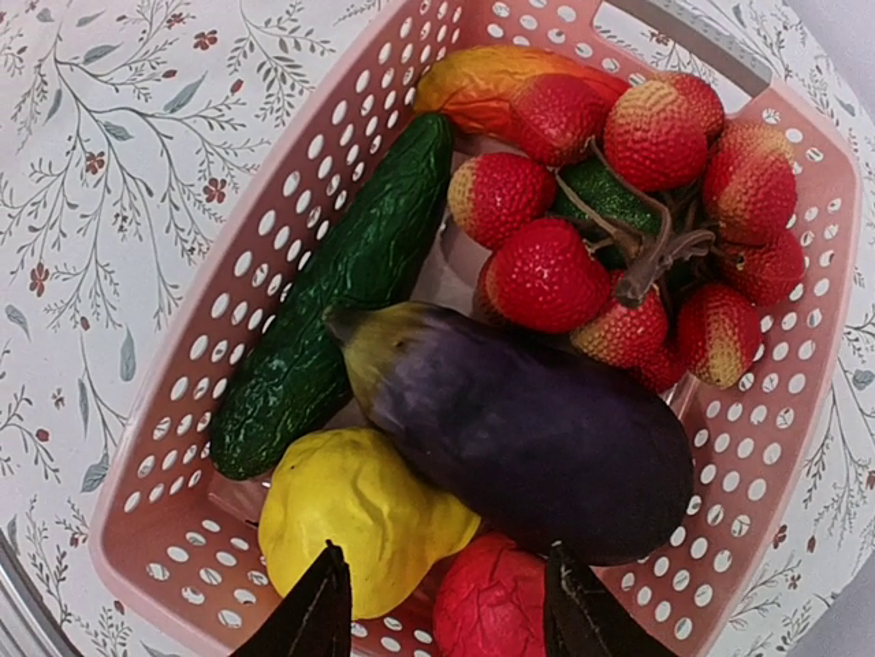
### Looking from the camera, where would a wedge on the eggplant at (539, 434) stop it from drifting sideways into the cucumber at (290, 386), left or right?
Left.

### Switching this landscape shot to portrait by rotating it 90 degrees to the left, is the eggplant at (539, 434) below or above the cucumber at (290, 386)?
Above.

### To move the pink basket at (174, 546) off the picture by the shortest route, should it be slid left or right?
Left.

